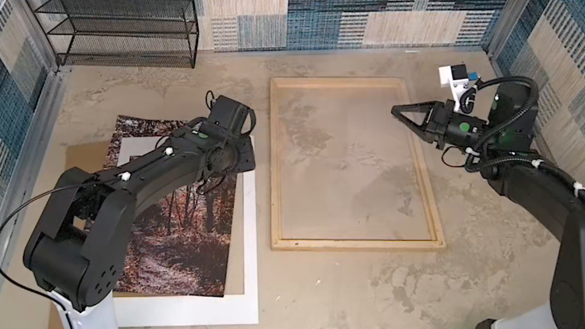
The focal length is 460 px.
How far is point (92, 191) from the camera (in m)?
0.528
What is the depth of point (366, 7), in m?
1.179
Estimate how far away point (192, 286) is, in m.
0.844
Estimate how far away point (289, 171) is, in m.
1.010
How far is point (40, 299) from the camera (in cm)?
84.2
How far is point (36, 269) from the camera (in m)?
0.496
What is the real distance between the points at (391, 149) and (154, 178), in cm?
63.6
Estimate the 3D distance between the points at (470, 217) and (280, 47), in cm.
62.8
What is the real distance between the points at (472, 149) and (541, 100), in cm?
49.4
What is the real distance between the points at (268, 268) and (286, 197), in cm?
15.3
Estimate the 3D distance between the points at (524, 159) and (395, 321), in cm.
37.3
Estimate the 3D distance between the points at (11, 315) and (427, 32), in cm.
114.5
